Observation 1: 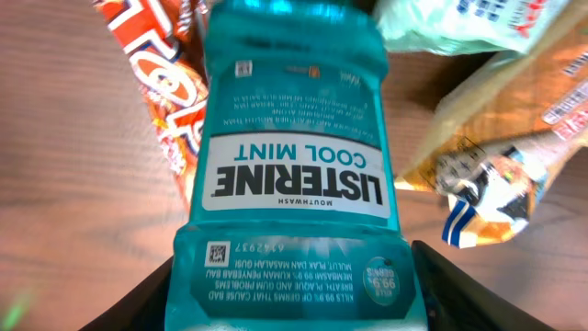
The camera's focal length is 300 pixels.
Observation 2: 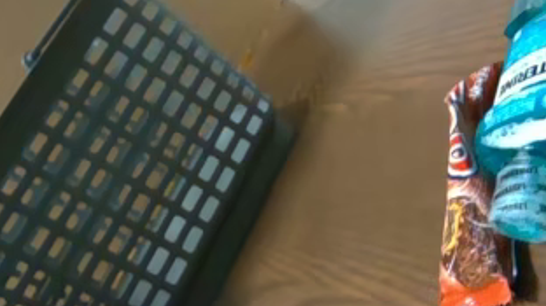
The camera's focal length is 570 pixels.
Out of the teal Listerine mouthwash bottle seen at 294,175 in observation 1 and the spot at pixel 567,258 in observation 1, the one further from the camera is the spot at pixel 567,258 in observation 1.
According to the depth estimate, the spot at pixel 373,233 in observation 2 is 16.5 inches from the camera.
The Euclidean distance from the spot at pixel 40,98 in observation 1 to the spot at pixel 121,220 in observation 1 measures 3.7 inches.
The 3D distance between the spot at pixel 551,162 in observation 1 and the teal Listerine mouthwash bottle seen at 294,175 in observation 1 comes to 4.6 inches.
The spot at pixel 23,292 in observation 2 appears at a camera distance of 19.8 inches.
